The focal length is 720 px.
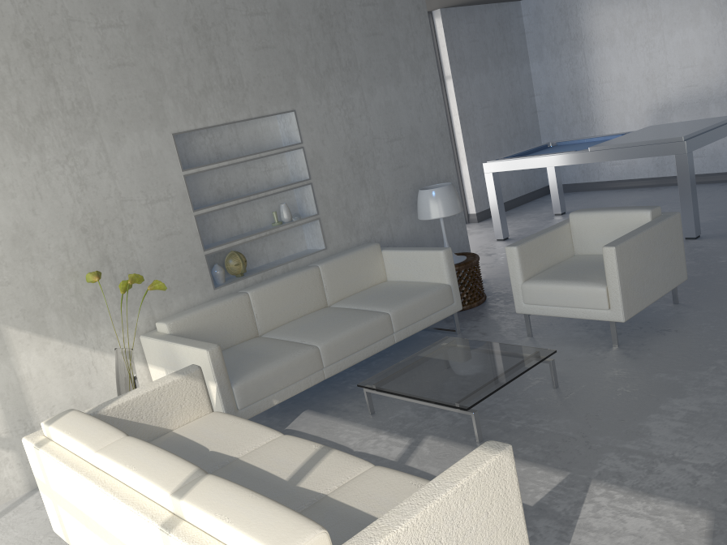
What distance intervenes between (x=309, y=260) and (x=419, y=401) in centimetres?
178

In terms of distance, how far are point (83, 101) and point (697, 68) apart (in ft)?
21.4

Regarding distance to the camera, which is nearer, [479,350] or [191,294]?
[479,350]

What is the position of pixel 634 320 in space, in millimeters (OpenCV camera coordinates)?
(1672, 298, 4390)

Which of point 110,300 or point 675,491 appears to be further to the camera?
point 110,300

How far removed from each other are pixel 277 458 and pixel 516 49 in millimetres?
7623

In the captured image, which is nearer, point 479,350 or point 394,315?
point 479,350

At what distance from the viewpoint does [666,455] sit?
113 inches

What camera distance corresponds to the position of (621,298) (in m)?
3.93

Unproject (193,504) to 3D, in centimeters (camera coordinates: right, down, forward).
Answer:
(-46, 63, 195)

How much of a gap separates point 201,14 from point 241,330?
195 cm

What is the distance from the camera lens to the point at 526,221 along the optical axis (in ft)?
26.6

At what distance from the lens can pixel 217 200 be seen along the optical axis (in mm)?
4795

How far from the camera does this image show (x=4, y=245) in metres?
3.76

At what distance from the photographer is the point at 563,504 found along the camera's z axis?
270cm

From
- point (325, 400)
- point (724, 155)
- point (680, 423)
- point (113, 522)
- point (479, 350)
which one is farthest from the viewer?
point (724, 155)

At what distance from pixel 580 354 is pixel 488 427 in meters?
0.93

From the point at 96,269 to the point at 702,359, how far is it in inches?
130

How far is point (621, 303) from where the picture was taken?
12.9 ft

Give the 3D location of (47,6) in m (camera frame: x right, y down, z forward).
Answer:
(-1.67, -1.41, 3.87)

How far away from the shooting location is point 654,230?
4.15m

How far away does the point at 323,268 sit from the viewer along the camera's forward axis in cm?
482

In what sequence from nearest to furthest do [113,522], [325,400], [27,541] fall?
[113,522] < [27,541] < [325,400]
